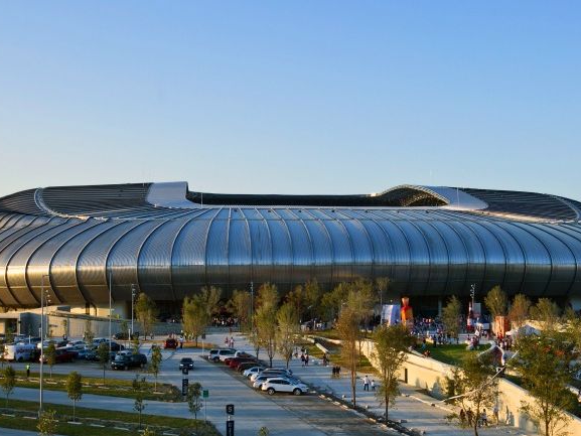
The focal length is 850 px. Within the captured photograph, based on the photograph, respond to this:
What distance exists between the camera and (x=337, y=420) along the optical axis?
1576 inches

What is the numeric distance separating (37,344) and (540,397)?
4412cm

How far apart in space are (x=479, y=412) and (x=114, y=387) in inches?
809

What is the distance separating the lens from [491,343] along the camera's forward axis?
6461 cm

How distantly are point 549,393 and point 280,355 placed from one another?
3758 centimetres

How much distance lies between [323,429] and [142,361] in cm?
2455

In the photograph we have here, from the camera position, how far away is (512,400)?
41.1 meters

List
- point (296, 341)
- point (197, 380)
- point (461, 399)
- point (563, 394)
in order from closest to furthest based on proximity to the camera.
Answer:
point (563, 394), point (461, 399), point (197, 380), point (296, 341)

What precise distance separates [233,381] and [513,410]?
18.8m

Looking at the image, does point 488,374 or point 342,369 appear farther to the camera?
point 342,369

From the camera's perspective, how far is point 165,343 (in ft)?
250

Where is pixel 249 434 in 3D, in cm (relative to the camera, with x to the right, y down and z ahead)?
(-174, 911, 3583)

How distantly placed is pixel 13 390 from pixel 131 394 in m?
6.50

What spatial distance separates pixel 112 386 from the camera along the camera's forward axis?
160 feet

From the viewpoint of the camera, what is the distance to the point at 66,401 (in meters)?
42.9

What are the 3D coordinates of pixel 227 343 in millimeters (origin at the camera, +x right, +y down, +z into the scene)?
(-5716, 11358, 76830)

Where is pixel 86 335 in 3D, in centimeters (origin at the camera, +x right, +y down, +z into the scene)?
(-1650, 952, 6907)

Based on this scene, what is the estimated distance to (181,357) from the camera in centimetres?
6620

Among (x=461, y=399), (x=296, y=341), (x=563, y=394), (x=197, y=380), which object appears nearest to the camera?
(x=563, y=394)

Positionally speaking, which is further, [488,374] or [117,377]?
[117,377]

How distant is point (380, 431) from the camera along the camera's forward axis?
37484 mm

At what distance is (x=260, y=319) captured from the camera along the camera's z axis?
6309 cm

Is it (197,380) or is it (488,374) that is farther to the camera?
(197,380)
